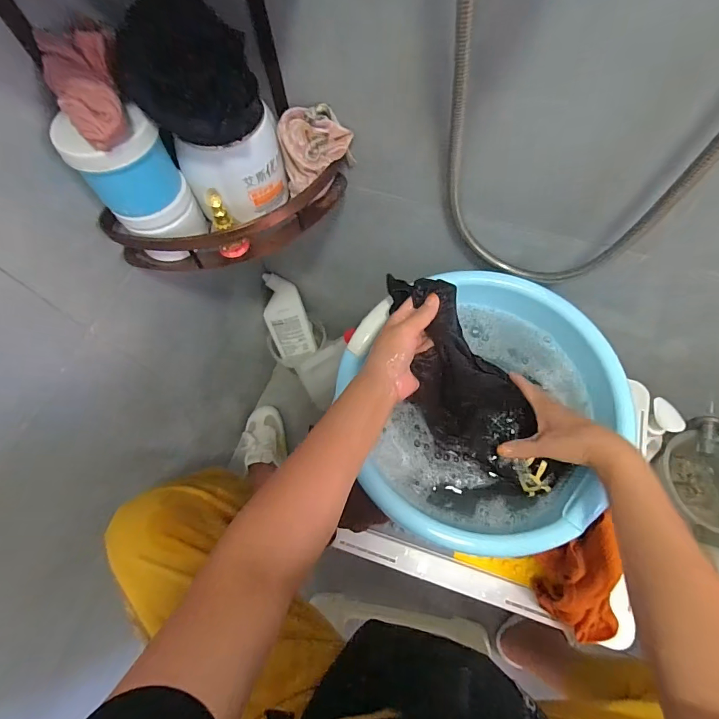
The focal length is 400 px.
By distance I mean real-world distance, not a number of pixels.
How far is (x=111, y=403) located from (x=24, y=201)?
0.29m

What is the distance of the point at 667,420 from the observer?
66.3 cm

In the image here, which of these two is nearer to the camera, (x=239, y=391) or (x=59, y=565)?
(x=59, y=565)

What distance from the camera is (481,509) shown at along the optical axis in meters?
0.49

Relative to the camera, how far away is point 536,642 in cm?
70.1

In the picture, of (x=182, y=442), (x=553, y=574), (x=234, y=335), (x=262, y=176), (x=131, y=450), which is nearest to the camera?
(x=262, y=176)

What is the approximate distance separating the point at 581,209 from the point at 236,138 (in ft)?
1.25

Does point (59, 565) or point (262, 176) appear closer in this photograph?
point (262, 176)

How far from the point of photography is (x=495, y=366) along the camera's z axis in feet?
1.81

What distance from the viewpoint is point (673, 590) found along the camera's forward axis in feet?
1.03

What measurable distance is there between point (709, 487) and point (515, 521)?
543 mm

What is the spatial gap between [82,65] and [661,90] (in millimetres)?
483

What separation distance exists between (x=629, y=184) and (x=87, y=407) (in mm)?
687

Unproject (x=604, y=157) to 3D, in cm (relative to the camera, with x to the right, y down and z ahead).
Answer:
(24.4, -20.1, 39.8)

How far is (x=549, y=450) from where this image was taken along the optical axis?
44.5 cm

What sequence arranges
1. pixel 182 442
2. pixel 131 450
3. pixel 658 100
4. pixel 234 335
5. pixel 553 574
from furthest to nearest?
1. pixel 234 335
2. pixel 182 442
3. pixel 131 450
4. pixel 553 574
5. pixel 658 100

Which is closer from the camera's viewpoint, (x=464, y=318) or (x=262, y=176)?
(x=262, y=176)

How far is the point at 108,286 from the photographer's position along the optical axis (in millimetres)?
502

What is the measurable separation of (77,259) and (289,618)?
0.48m

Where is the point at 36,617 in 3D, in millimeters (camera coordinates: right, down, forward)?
(-436, 349, 541)

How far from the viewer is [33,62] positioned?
0.34 m

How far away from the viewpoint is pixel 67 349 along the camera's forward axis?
474mm

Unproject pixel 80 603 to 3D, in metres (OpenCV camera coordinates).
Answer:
(-0.419, 0.366, 0.601)
